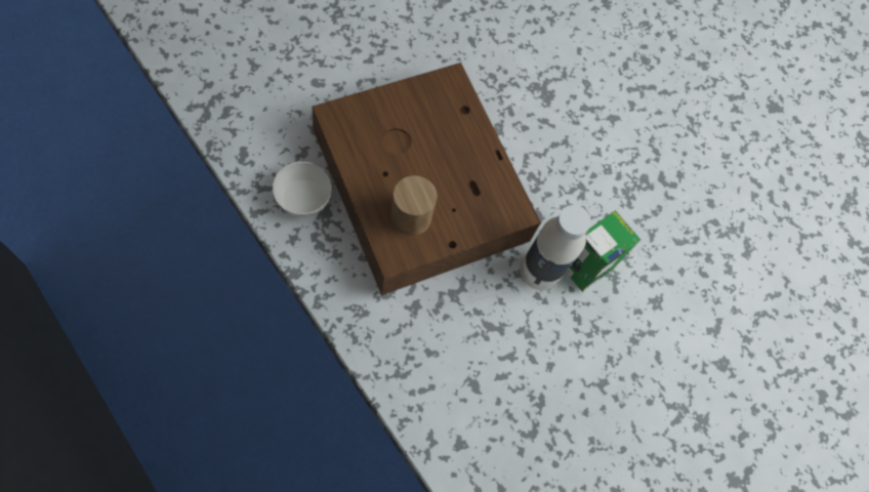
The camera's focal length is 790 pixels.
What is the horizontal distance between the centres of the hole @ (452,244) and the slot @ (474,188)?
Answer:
7.0cm
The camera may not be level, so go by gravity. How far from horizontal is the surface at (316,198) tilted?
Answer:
0°
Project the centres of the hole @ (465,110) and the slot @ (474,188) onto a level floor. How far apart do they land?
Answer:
9.6cm
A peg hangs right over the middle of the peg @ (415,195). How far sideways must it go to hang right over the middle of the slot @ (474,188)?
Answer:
7.7cm
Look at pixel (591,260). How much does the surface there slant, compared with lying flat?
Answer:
90°
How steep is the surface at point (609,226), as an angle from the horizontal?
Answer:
0°
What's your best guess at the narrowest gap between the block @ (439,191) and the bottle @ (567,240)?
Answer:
1.3cm
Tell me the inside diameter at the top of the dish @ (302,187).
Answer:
6.0cm
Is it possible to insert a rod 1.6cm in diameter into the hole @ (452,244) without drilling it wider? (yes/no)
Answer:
no
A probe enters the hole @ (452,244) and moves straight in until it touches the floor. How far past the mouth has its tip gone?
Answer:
1.4cm
